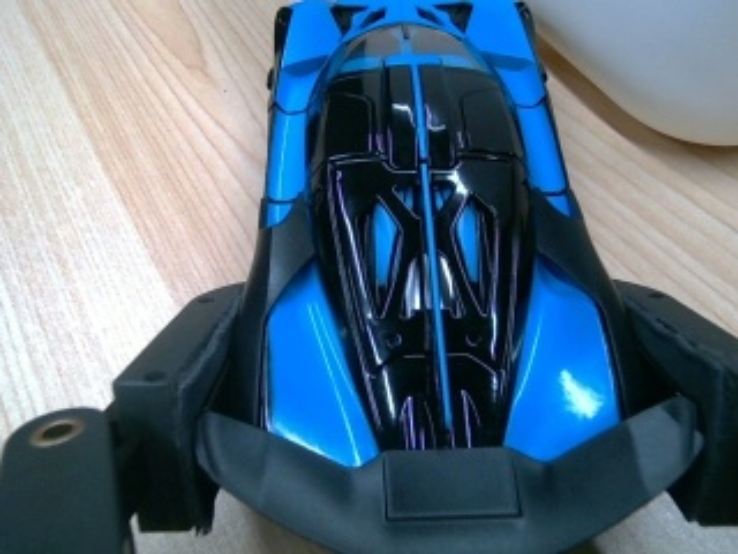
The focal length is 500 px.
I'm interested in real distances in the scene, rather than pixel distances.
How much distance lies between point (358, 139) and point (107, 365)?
0.074 meters

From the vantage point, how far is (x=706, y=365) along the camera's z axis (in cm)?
6.4

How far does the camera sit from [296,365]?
7.3cm

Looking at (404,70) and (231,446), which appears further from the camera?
(404,70)

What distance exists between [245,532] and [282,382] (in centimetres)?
2.9

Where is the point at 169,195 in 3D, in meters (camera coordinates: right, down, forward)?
(-0.053, -0.022, 0.134)

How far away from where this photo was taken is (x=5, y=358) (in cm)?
11.2

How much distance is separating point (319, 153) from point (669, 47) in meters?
0.092

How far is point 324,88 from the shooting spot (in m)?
0.094

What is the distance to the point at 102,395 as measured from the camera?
0.352 feet

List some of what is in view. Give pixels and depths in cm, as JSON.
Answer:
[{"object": "black canopy", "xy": [416, 231], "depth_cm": 7.9}]

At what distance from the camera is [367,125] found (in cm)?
8.7

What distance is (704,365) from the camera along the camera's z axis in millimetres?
64

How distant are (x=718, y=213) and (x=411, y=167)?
0.092 meters

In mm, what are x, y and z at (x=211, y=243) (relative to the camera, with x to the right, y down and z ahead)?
(-39, -8, 126)

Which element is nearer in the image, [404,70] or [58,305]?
[404,70]

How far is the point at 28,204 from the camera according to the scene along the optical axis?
0.442 ft

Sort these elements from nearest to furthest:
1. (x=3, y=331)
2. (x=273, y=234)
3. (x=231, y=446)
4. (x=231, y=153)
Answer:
(x=231, y=446) → (x=273, y=234) → (x=3, y=331) → (x=231, y=153)
